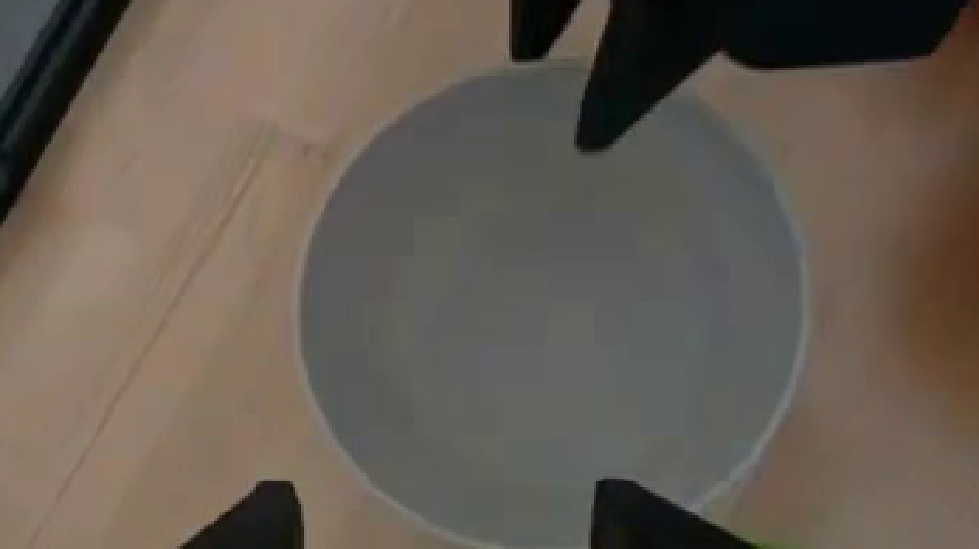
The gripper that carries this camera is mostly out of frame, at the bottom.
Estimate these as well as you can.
1. you're the gripper. is the grey-white bowl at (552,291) less than 10 cm from your fingertips? (yes/no)
no
